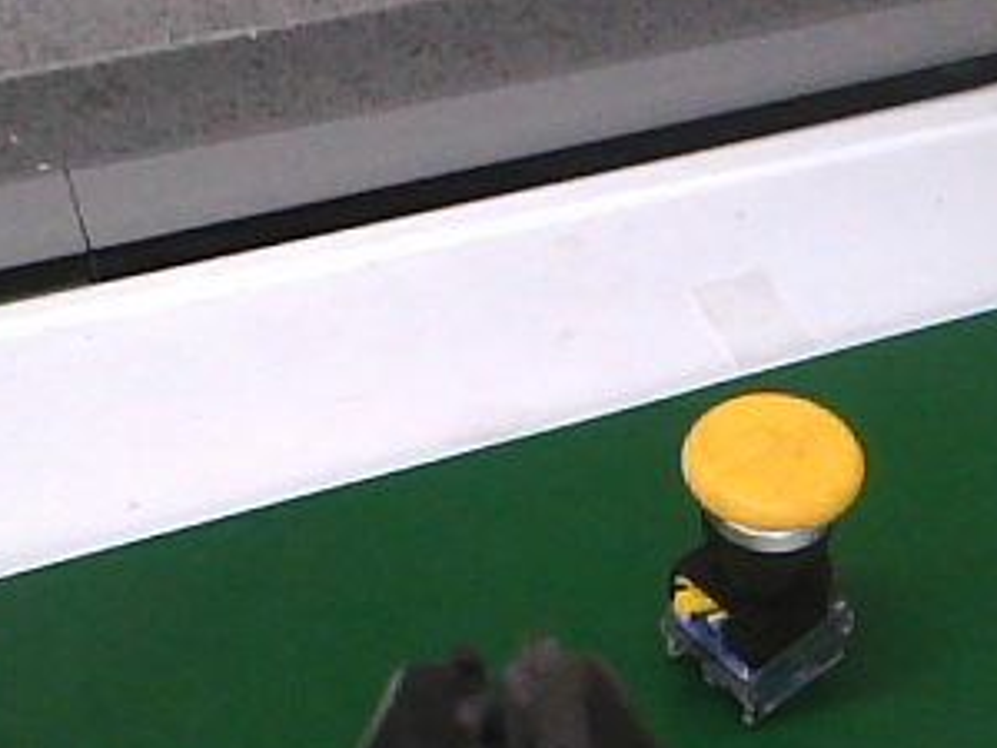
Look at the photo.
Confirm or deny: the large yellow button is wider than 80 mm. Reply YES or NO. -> NO
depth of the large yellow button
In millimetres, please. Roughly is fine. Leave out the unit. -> 343
